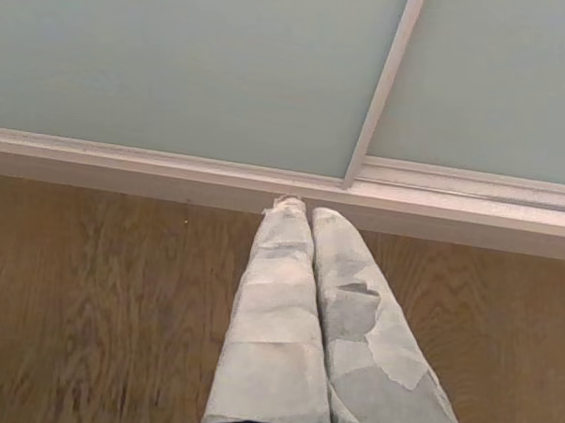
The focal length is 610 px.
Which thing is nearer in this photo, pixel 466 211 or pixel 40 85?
pixel 40 85

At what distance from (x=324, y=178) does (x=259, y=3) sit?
0.875 feet

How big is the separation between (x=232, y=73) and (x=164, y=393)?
369 mm

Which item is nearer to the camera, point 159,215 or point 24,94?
point 24,94

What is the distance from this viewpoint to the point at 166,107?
0.679 m

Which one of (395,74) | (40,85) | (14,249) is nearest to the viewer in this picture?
(395,74)

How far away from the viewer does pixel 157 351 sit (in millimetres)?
712

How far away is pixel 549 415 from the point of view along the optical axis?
2.393 feet

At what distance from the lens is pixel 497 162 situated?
702mm

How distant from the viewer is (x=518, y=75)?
1.909 feet

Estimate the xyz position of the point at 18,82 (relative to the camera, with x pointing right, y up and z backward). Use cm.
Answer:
(-29.4, 14.3, -66.9)

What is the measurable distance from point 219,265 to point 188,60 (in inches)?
10.85

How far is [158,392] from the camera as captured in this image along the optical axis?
688 millimetres

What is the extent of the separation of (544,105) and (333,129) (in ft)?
0.688

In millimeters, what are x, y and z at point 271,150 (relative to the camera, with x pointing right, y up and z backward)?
(-14, 71, -717)

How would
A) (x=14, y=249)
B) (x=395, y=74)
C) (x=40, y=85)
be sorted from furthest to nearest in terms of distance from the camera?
1. (x=14, y=249)
2. (x=40, y=85)
3. (x=395, y=74)

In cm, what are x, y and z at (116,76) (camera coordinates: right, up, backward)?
(-17.5, 14.2, -64.2)

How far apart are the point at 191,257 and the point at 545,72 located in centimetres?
45.1

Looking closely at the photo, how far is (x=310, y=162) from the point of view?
2.394 ft

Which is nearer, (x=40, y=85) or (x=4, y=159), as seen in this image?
(x=40, y=85)

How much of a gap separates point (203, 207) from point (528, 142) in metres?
0.403

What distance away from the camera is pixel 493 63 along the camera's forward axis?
1.871ft

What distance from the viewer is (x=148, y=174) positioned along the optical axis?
77.7 cm
